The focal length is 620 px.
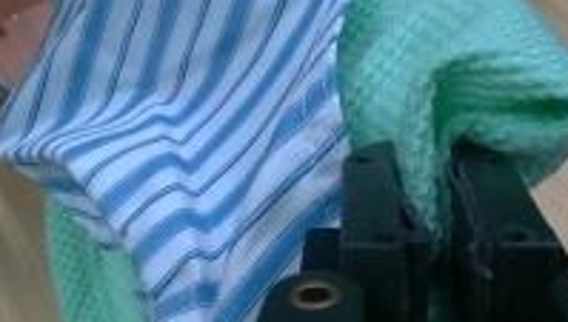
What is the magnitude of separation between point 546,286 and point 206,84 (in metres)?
0.083

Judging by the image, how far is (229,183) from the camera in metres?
0.118

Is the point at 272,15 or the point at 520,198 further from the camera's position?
the point at 272,15

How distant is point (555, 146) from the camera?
0.314ft

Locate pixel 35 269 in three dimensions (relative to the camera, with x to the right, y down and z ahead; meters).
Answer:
(-0.111, 0.049, 0.299)

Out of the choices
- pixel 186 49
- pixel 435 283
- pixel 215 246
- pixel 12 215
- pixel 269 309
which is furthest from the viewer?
pixel 12 215

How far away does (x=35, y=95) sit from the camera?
0.143 m

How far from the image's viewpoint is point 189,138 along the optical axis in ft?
0.426

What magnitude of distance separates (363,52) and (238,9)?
0.028 m

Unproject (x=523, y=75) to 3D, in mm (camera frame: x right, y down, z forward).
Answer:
(37, -13, 91)

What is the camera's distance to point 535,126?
9.5cm

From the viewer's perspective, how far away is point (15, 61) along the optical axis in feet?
1.235

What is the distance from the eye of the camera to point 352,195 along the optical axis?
0.282 ft

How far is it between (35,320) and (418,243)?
0.243m

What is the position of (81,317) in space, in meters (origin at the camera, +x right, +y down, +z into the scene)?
(-0.056, 0.044, 0.184)

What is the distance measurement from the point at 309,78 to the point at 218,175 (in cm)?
2.6

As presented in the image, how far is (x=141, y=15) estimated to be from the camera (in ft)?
0.429

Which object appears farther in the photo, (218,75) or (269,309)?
(218,75)

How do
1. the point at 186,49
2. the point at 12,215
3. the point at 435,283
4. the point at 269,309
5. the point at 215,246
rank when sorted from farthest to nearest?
the point at 12,215 > the point at 186,49 > the point at 215,246 > the point at 435,283 > the point at 269,309

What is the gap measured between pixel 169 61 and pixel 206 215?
37 mm

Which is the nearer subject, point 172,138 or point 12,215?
point 172,138

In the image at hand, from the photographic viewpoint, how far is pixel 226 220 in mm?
115
